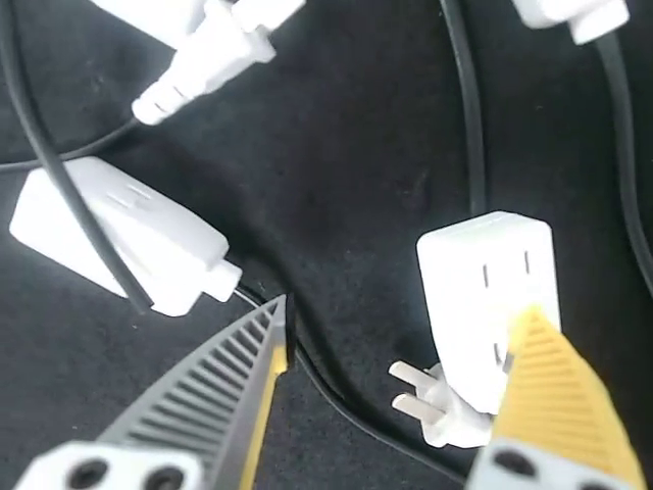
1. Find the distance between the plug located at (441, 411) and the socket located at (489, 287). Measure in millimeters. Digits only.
43
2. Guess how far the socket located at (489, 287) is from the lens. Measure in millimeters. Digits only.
117
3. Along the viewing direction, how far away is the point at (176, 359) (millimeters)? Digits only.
155
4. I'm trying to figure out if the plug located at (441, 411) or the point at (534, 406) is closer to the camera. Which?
point at (534, 406)
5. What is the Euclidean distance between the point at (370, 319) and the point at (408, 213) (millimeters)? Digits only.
36
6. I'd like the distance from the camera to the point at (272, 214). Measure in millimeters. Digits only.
139
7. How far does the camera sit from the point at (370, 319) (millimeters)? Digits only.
147
